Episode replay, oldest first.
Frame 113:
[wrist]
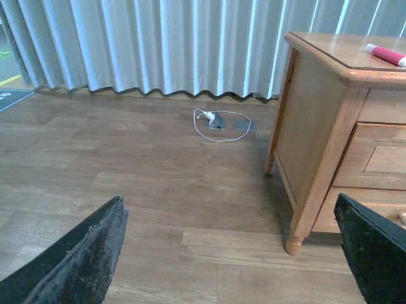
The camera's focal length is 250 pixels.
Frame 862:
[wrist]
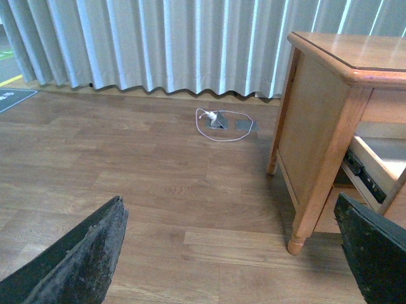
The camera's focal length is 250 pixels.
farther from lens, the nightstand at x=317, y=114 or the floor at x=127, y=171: The floor
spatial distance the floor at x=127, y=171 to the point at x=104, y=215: 960 millimeters
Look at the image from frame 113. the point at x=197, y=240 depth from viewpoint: 736 millimeters
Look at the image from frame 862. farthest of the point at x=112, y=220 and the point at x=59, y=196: The point at x=59, y=196
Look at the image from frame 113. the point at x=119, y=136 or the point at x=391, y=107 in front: The point at x=391, y=107
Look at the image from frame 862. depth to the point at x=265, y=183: 971 millimeters
